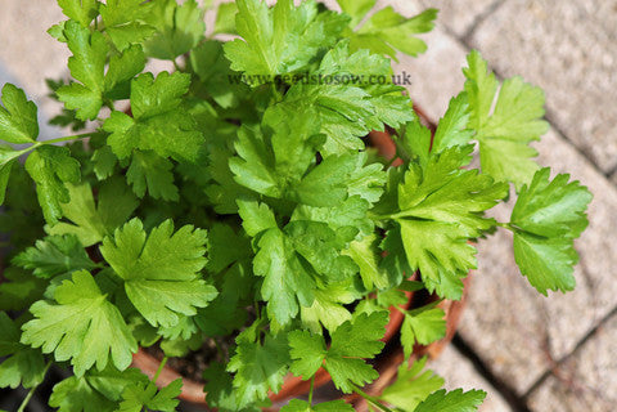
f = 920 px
Operator: Please report the distance between the lens and the terracotta pot at pixel column 323, row 375. (Unit: centimetres)
Robot: About 53.1cm.
Operator: Please report the distance between the lens and the green parsley leaf at pixel column 445, row 218. (Unit: centimetres)
Robot: About 47.0cm.
Operator: Please report the distance between the lens and the green stem at pixel column 66, row 139. (Unit: centimetres)
Robot: About 46.7cm.
Operator: distance the green parsley leaf at pixel column 445, row 218 and the green stem at pixel column 66, row 139
(Unit: centimetres)
Robot: About 19.7cm.
